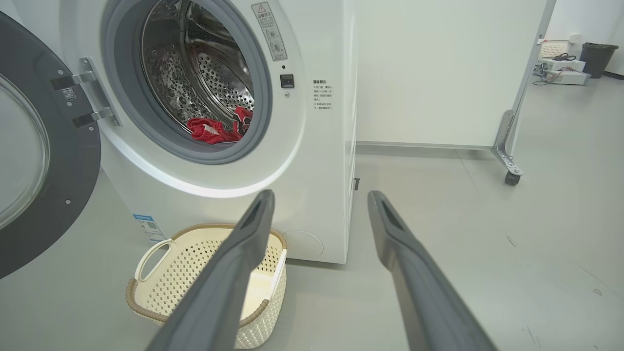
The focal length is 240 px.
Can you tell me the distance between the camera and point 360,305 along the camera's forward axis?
0.530m

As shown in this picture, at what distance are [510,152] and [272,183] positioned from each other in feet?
3.368

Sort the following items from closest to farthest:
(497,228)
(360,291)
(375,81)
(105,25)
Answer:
(105,25)
(360,291)
(497,228)
(375,81)

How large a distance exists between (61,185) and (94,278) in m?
0.382

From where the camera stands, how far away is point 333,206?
491mm

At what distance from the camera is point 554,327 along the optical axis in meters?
0.453

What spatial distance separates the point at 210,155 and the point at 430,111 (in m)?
0.826

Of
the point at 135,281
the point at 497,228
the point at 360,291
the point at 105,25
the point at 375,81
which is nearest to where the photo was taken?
the point at 105,25

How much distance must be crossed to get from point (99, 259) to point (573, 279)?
1.265 metres

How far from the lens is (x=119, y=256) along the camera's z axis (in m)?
0.692

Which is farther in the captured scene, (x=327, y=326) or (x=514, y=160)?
(x=514, y=160)

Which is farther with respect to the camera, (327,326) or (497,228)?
(497,228)

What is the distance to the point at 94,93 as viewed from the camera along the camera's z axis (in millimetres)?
446

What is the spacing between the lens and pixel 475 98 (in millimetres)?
872

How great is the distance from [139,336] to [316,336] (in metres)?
0.388

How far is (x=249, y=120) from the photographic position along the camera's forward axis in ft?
1.706

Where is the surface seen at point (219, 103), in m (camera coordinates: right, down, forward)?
(-0.309, -0.243, 0.810)

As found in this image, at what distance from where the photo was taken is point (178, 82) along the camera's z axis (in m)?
0.713

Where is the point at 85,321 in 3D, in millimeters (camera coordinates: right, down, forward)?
(-535, 348, 536)

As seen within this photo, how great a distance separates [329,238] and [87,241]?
80.7cm

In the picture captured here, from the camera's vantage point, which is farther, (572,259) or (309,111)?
(572,259)

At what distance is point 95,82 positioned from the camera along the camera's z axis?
0.435m

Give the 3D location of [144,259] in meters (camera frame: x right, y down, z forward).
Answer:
(-0.339, 0.173, 0.478)
